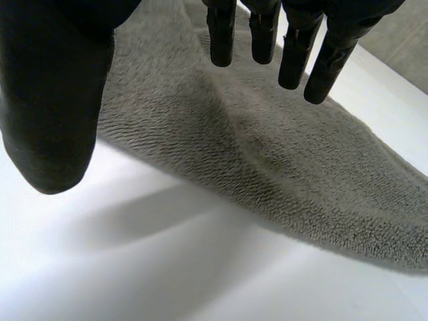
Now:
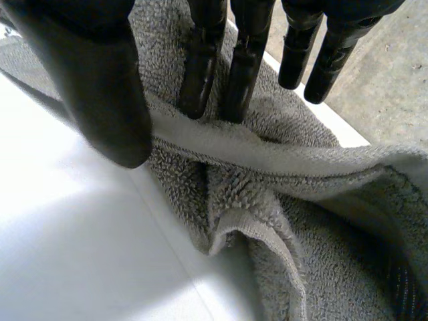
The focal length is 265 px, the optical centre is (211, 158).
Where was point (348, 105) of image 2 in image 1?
[413, 67]
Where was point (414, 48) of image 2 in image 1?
out of view
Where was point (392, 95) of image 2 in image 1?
out of view
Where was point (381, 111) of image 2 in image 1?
out of view
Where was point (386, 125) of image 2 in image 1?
out of view
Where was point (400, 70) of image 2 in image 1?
out of view
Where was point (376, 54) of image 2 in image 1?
out of view
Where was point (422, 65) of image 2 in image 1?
out of view
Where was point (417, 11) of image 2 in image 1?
out of view
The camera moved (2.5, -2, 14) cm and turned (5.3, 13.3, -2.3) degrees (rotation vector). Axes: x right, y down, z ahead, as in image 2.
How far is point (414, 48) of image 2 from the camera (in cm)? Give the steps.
In image 1: out of view, so can't triangulate
Estimated depth: about 47.5 cm
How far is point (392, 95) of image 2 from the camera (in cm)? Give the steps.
In image 1: out of view, so can't triangulate
Estimated depth: about 50.3 cm
